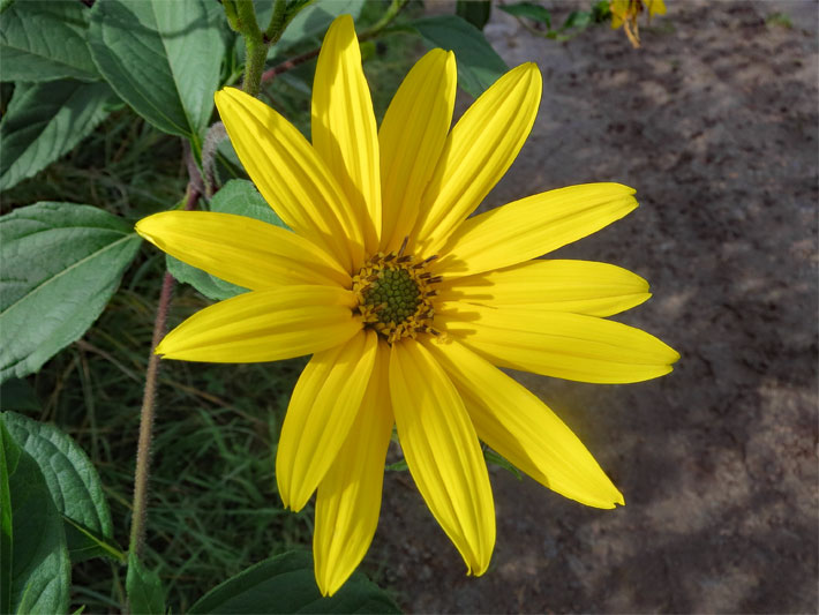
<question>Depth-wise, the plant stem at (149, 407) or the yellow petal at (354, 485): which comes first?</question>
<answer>the yellow petal</answer>
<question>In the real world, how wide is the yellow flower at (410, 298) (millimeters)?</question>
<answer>about 87 millimeters</answer>
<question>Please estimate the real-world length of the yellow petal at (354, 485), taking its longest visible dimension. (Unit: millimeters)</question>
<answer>about 38 millimeters</answer>
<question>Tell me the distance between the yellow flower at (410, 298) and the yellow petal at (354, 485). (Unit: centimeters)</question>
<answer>about 3.7 centimeters</answer>
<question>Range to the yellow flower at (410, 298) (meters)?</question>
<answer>about 0.192 meters</answer>
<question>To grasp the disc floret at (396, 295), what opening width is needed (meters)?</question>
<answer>about 0.015 meters</answer>
